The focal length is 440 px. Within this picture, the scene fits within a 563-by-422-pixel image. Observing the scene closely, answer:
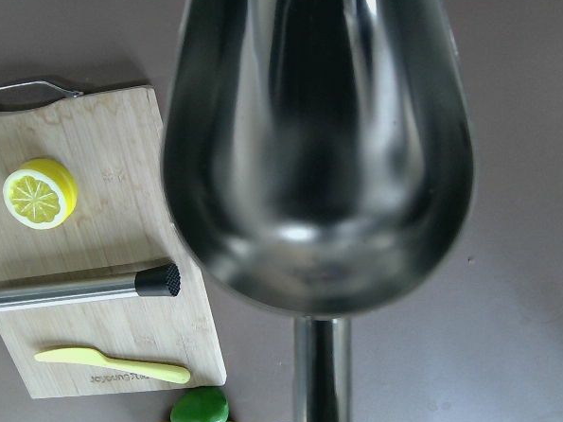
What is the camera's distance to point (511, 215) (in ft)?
1.342

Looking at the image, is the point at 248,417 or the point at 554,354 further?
the point at 248,417

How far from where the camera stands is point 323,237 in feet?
0.484

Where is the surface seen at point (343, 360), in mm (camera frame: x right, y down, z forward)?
(17, 41, 120)

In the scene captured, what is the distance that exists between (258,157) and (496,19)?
0.982 feet

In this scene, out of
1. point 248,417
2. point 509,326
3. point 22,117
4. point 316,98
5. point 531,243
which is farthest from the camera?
point 248,417

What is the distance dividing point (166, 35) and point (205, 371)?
344mm

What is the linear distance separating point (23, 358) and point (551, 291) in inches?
22.40

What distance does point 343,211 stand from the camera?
148 mm

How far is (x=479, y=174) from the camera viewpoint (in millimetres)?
396

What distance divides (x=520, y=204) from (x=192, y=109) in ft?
1.177

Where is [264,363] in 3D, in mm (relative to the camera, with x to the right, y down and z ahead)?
(-19, 173, 493)

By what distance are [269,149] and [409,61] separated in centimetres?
6.1

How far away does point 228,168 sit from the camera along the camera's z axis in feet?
0.493

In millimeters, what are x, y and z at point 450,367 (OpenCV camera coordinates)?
(186, 172, 479)

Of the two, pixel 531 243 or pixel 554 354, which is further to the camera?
pixel 554 354

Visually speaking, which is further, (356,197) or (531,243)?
(531,243)

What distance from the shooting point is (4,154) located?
39.9cm

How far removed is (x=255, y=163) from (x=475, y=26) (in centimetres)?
29.2

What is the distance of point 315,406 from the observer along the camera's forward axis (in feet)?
0.374

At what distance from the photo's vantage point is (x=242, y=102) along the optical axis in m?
0.149

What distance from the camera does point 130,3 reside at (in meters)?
0.360

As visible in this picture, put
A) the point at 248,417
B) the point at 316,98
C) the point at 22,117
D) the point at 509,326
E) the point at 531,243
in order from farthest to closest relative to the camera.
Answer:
the point at 248,417 → the point at 509,326 → the point at 531,243 → the point at 22,117 → the point at 316,98
